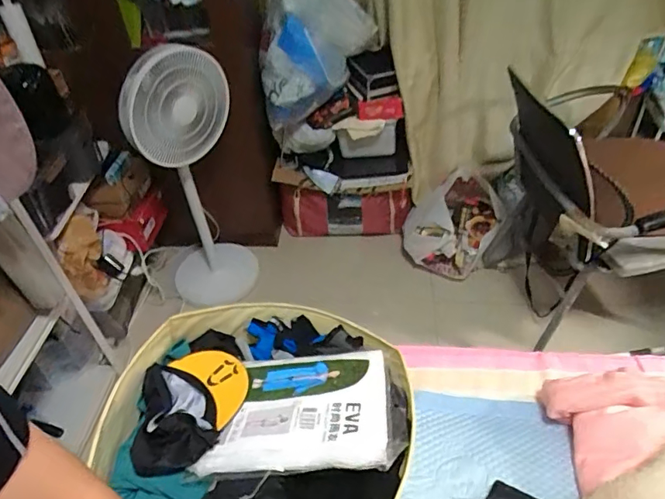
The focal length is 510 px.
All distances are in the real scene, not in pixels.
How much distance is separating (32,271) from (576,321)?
1.657m

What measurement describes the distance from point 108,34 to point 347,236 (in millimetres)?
1099

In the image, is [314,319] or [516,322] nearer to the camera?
[314,319]

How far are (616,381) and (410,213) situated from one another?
1.190 metres

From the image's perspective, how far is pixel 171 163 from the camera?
1.419 m

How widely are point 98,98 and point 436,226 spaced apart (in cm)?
120.9

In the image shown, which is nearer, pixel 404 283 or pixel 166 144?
pixel 166 144

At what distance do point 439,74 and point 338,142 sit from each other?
1.448ft

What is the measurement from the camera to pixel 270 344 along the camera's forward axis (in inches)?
31.15

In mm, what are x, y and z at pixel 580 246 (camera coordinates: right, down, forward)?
(611, -7, 1251)

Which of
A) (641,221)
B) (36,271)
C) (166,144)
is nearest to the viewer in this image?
(641,221)

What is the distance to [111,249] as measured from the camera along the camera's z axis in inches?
66.58

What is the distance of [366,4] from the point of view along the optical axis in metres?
1.892

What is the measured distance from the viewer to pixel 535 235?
5.520 feet

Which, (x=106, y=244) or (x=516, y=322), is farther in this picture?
(x=516, y=322)

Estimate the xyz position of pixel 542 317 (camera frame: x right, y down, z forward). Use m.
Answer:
(0.656, 0.211, 1.585)

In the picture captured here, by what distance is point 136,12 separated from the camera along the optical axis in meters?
1.550

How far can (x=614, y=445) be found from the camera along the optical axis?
731 millimetres

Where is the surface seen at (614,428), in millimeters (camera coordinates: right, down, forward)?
(412, 262, 743)

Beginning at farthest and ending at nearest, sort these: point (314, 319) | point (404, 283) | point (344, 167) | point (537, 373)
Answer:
point (404, 283)
point (344, 167)
point (537, 373)
point (314, 319)

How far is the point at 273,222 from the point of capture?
2018 mm

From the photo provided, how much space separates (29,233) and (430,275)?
4.437ft

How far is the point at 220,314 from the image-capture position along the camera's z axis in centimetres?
78.5
